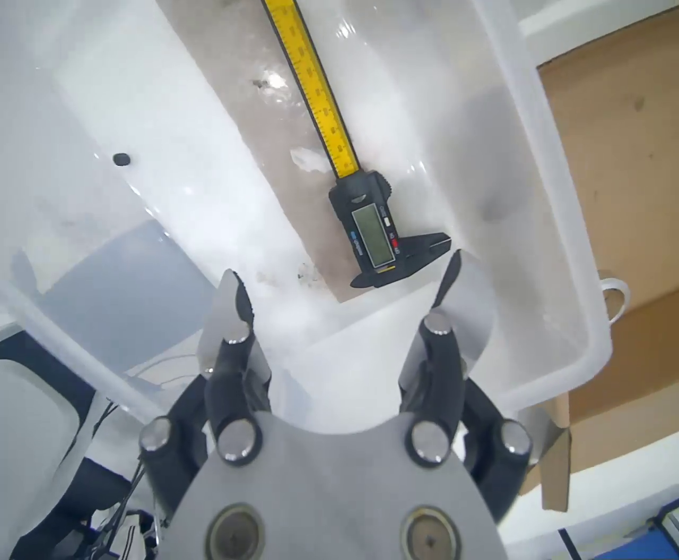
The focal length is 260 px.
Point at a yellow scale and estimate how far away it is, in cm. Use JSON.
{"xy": [284, 12], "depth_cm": 11.6}
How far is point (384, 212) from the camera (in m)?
0.150
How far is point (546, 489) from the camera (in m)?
0.235
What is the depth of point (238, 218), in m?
0.171
